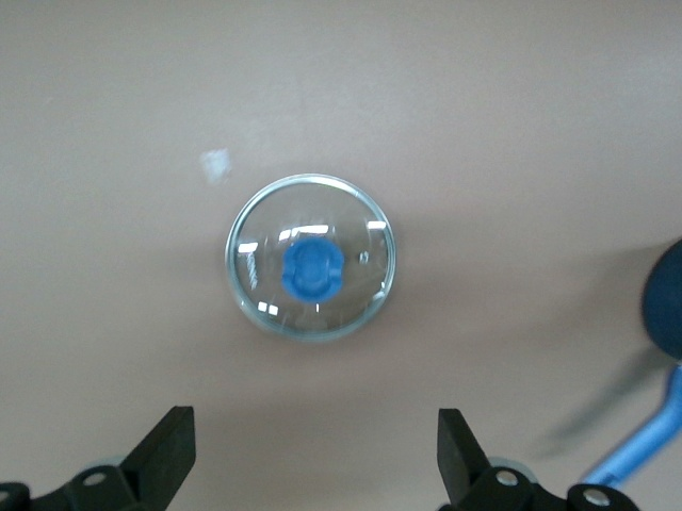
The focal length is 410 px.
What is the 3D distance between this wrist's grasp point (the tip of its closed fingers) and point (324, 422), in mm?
322

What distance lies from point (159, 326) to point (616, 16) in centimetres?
55.6

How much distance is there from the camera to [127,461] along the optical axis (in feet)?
0.38

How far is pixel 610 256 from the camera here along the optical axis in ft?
1.48

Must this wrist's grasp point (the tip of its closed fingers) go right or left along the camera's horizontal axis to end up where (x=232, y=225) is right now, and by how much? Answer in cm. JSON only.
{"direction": "left", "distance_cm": 10.2}

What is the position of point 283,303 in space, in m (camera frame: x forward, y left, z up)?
(0.433, 0.063, -0.046)

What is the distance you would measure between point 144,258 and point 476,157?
0.35 m

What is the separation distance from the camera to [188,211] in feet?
1.34

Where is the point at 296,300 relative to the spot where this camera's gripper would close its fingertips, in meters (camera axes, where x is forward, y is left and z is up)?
(0.269, 0.039, 0.020)

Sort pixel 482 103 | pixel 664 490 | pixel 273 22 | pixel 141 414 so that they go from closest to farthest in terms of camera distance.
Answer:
pixel 273 22 → pixel 482 103 → pixel 141 414 → pixel 664 490

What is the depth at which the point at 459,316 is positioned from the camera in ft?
1.48

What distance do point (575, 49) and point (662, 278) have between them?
0.26 m

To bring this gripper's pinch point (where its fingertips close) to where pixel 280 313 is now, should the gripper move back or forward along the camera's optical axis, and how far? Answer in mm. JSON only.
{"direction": "forward", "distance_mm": 270}

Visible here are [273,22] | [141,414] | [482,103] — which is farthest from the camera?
[141,414]

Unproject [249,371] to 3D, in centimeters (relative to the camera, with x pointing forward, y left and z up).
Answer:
(44.5, 10.2, -12.0)

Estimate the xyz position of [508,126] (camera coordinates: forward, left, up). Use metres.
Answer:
(0.417, -0.167, 0.136)

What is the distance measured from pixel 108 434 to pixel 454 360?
38.9 cm

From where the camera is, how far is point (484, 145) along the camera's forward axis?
1.374ft

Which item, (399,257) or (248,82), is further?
(399,257)

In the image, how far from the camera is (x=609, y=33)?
1.337 ft

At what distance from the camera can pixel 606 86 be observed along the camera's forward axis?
1.368ft

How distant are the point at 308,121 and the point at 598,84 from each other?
0.30m

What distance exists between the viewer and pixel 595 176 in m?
0.43

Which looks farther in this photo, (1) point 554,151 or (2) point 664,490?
(2) point 664,490

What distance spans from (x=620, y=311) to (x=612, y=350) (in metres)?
0.05

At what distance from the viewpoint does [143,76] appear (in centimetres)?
38.3

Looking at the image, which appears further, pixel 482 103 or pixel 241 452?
pixel 241 452
